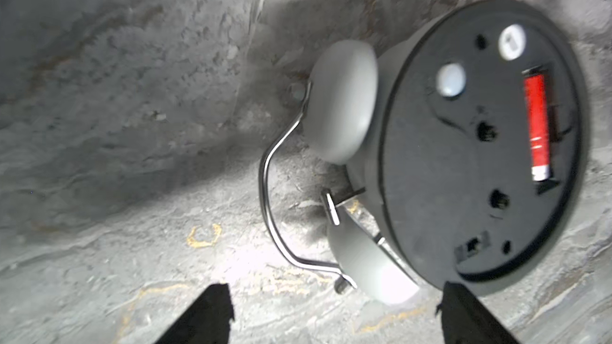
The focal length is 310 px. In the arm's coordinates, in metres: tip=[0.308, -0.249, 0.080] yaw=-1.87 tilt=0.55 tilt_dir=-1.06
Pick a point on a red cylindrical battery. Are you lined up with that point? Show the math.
Red cylindrical battery: at (538, 126)
Going straight down, the gripper lands at: (287, 224)
Gap right in the picture ≈ 0.103 m
Gap up in the picture ≈ 0.046 m
Picture right, in the arm's axes = (cos(yaw), sin(yaw)) = (cos(-1.87), sin(-1.87)) = (-0.295, -0.956)
Picture up, in the arm's axes = (-sin(yaw), cos(yaw)) = (0.956, -0.295)
Move = gap right × picture right + gap up × picture up = 0.103 × (-0.295, -0.956) + 0.046 × (0.956, -0.295) = (0.014, -0.112) m
New position = tip + move = (0.308, -0.249) + (0.014, -0.112) = (0.322, -0.361) m
Distance to move = √(0.014² + (-0.112)²) = 0.113 m
Lined up (within 0.02 m)? 0.113 ≥ 0.02, so no
